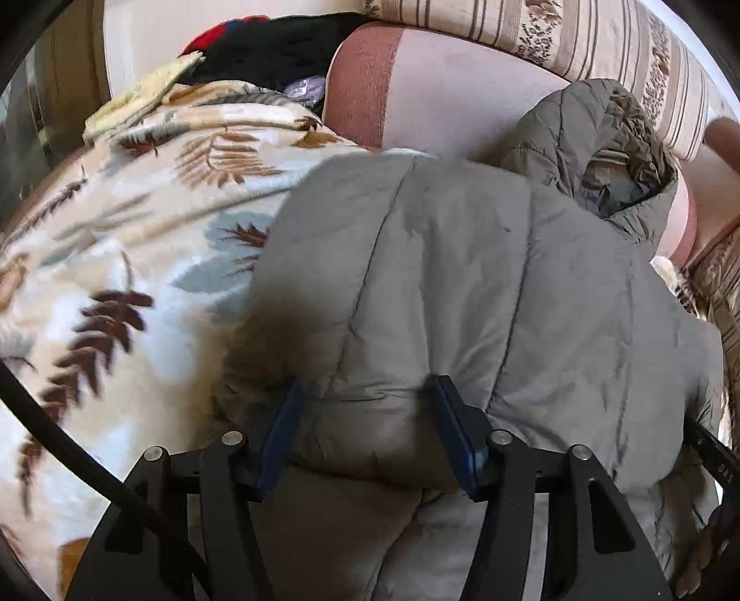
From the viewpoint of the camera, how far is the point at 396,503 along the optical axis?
92mm

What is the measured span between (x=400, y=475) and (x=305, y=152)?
31.5cm

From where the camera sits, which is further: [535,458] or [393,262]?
[393,262]

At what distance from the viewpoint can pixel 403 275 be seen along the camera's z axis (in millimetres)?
116

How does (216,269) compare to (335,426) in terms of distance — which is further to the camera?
(216,269)

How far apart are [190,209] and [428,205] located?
0.197 meters

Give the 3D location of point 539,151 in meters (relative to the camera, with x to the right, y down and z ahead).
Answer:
(0.156, -0.143, 0.196)

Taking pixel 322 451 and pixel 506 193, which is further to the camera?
pixel 506 193

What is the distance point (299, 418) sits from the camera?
95mm

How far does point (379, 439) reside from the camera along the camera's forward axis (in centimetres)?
9.4

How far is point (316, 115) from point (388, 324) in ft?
1.330

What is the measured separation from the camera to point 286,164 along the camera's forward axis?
258 millimetres

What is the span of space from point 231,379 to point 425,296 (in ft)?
0.298

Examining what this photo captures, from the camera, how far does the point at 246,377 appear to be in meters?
0.111

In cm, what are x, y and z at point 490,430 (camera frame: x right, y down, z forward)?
(3.5, 3.5, 7.2)

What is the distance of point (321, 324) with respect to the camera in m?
0.110

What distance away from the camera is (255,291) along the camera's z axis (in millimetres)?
118
